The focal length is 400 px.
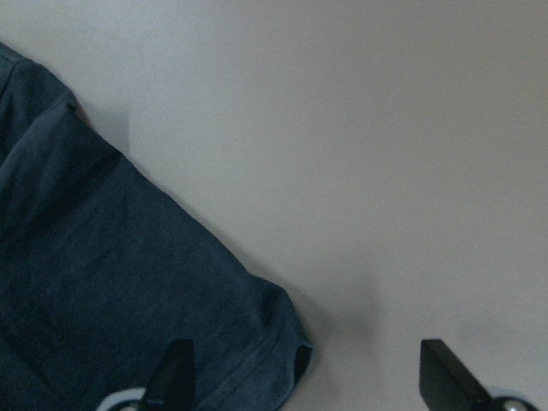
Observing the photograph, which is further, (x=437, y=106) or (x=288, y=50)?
(x=288, y=50)

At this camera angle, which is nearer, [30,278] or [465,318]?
[465,318]

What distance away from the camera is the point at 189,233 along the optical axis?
0.671ft

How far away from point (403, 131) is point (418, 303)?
84 millimetres

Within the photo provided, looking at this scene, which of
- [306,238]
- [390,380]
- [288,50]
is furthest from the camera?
[288,50]

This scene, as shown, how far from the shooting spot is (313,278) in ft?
0.60

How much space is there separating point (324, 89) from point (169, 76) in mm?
90

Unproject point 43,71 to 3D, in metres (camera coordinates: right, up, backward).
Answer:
(-0.140, 0.080, -0.238)

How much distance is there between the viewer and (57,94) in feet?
0.77

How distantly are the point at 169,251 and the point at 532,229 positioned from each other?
17.1 centimetres

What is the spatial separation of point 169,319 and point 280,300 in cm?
5.5

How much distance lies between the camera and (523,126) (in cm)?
19.0

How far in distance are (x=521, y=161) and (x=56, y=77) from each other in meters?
0.26

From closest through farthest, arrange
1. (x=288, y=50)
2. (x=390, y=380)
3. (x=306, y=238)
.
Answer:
(x=390, y=380)
(x=306, y=238)
(x=288, y=50)

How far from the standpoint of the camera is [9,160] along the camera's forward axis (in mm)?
220

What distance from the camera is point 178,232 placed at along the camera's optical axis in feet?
0.68

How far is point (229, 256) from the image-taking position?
0.20 m

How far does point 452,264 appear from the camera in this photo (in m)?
0.17

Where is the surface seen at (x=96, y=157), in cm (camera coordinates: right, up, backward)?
(-9.9, 2.6, -22.0)

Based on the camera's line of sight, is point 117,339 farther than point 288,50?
No

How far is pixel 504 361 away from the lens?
161 mm

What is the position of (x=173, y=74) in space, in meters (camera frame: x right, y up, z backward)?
(-0.059, 0.075, -0.229)

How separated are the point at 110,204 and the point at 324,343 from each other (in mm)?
132
